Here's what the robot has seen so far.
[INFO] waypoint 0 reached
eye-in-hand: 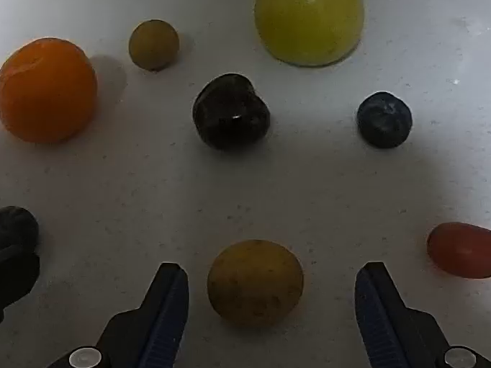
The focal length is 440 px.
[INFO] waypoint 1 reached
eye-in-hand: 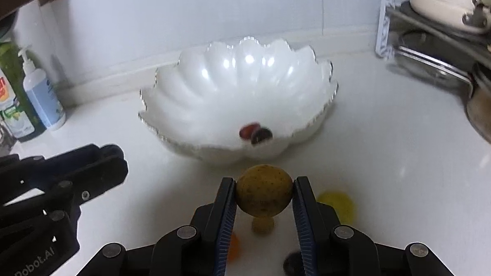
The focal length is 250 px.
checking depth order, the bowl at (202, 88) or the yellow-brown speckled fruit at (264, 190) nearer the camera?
yellow-brown speckled fruit
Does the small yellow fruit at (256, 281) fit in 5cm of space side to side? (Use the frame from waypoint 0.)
Yes
